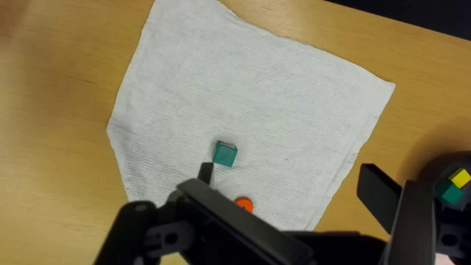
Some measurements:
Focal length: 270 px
Could you tell me how far apart the green block near (226, 149) and the towel near (226, 83) really are, in inches?
Answer:
About 4.3 inches
Is the green block near (226, 149) small enough across to fit a 0.9 inches opening?
Answer:
Nope
